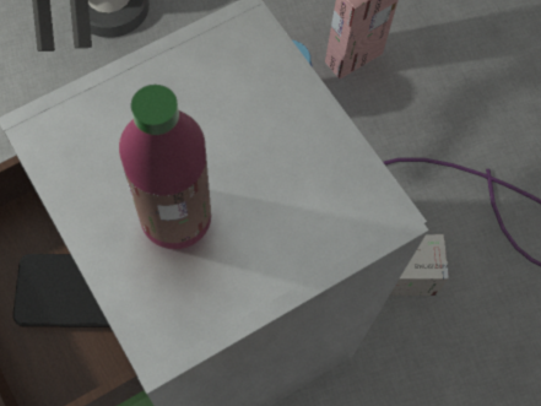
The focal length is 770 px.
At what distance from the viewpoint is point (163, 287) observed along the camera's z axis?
2.070 feet

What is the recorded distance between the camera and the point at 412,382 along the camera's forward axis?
1.081 m

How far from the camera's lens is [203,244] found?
25.50 inches

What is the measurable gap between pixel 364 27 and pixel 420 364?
19.90 inches

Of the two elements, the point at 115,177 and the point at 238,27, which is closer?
the point at 115,177

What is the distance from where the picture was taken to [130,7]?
128.3 cm

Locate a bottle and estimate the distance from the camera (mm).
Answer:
(166, 169), 523 mm

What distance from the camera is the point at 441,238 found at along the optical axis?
3.572 feet

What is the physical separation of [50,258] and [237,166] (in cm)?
20.3

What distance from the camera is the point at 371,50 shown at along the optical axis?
126.6cm

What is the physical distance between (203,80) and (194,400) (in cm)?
30.1

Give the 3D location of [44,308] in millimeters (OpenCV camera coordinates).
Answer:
(-209, 98, 702)

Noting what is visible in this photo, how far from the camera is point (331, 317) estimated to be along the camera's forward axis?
2.465ft

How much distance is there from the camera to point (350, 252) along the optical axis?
0.650 metres

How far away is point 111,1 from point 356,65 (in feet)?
1.351

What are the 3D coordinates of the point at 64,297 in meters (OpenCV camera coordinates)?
(-0.192, 0.088, 0.707)

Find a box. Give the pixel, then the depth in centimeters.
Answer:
(362, 20), 116.0 centimeters
